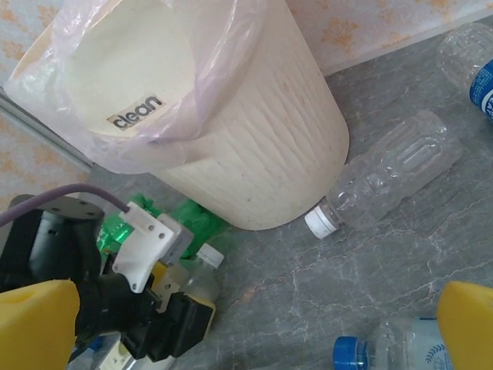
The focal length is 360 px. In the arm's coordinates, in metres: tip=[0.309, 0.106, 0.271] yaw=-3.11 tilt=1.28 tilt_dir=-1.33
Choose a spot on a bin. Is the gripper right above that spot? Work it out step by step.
Bin: pixel (264, 149)
Spot straight below the gripper: below the image
Offset right in the image ~ -0.079 m
Offset up in the image ~ 0.211 m
Image right, in the arm's axes = (cos(yaw), sin(yaw)) = (cos(-3.11), sin(-3.11)) = (-1.000, -0.032)
Image up, in the arm's axes = (-sin(yaw), cos(yaw)) = (0.032, -1.000)
Move = offset right * image right + offset up * image up = -0.079 * (-1.000, -0.032) + 0.211 * (0.032, -1.000) = (0.086, -0.208) m
New position = tip + move = (0.309, 0.106) + (0.086, -0.208) = (0.395, -0.102) m
Distance to move = sqrt(0.086**2 + (-0.208)**2) = 0.225 m
Lined up (within 0.02 m)? 0.225 >= 0.02, so no
